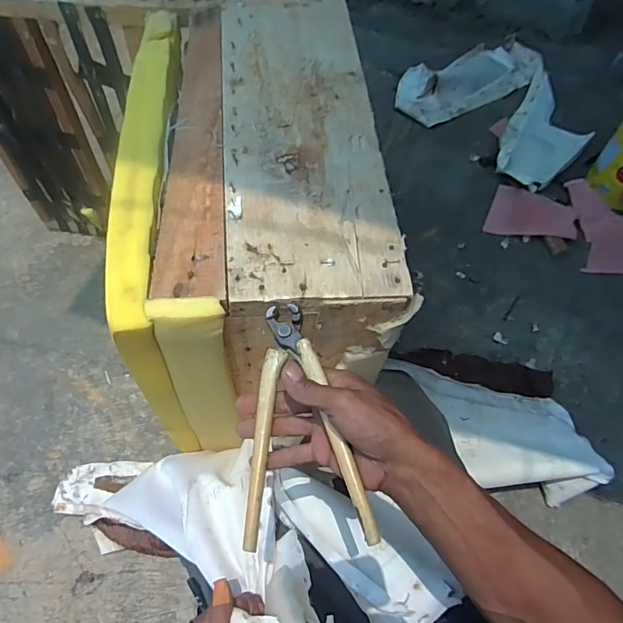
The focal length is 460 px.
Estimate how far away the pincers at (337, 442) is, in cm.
40.7
